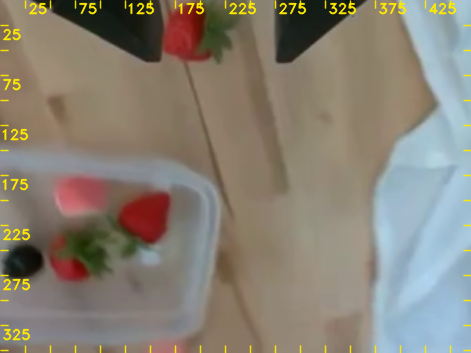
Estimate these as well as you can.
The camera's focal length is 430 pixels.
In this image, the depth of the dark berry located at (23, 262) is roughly 0.273 meters.
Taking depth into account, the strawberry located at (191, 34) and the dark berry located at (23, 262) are 0.184 meters apart.
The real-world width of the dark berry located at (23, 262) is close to 0.023 meters.
